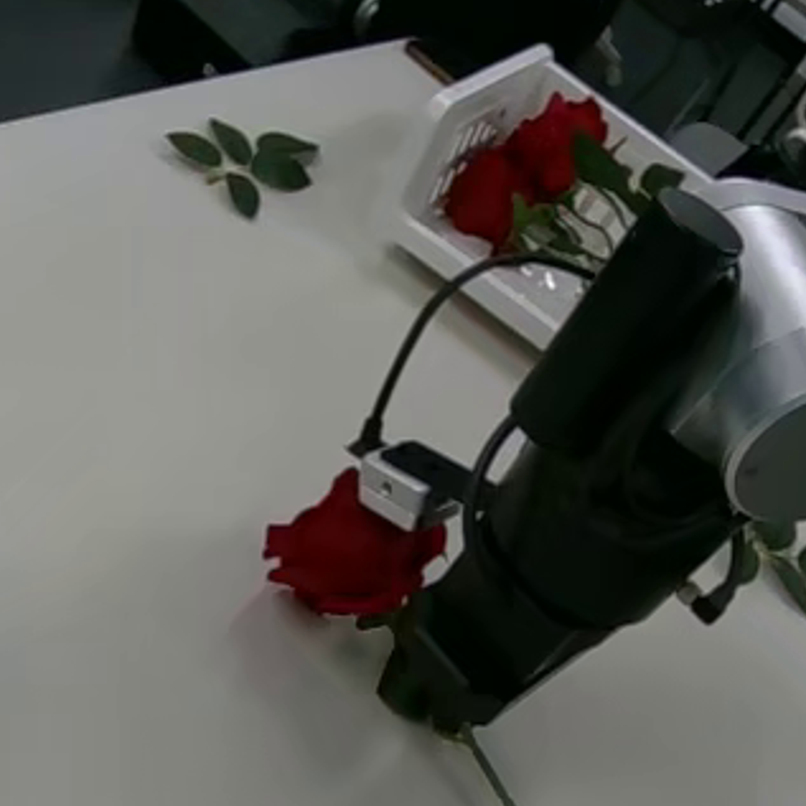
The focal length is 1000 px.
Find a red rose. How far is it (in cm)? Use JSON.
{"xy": [486, 191], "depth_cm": 83.5}
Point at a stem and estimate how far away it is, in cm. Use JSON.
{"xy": [491, 774], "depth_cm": 52.4}
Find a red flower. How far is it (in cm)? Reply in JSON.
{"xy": [339, 555], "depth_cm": 49.5}
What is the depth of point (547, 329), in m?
0.777
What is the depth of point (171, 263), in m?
0.680
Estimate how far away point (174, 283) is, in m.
0.667
